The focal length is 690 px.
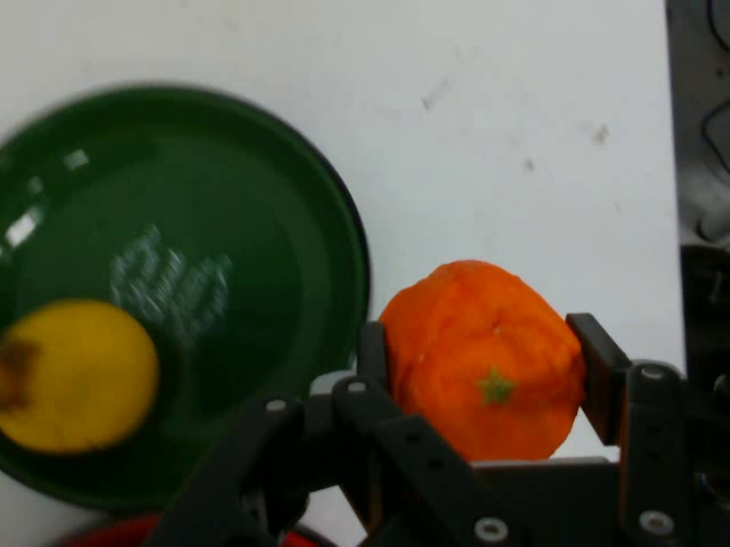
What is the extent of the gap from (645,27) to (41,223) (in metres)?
0.374

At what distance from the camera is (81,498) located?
0.330 m

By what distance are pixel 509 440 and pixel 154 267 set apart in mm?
266

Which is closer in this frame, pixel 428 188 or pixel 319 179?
pixel 319 179

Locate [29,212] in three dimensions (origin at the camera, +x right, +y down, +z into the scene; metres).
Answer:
(-0.183, -0.033, 0.380)

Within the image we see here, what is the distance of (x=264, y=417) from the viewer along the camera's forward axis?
133mm

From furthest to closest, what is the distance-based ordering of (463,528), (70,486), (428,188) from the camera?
(428,188) > (70,486) > (463,528)

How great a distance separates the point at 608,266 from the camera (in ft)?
1.307

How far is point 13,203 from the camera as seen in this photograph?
14.78 inches

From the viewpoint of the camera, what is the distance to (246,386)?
372 millimetres

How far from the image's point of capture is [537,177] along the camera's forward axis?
0.407 m

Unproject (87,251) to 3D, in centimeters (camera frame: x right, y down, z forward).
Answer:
(-15.3, -1.2, 38.2)

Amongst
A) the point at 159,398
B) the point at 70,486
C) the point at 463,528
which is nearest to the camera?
the point at 463,528

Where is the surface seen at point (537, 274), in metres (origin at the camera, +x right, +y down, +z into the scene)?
(0.098, 0.001, 0.395)

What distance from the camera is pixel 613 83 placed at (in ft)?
1.381

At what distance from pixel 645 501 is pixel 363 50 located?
0.363 metres

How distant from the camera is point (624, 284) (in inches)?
15.61

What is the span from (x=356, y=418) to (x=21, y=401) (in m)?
0.212

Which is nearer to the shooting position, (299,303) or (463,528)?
(463,528)

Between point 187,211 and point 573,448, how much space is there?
250 mm

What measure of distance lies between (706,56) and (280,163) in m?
0.923

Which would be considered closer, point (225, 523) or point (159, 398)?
point (225, 523)

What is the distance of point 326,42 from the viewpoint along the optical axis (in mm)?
417
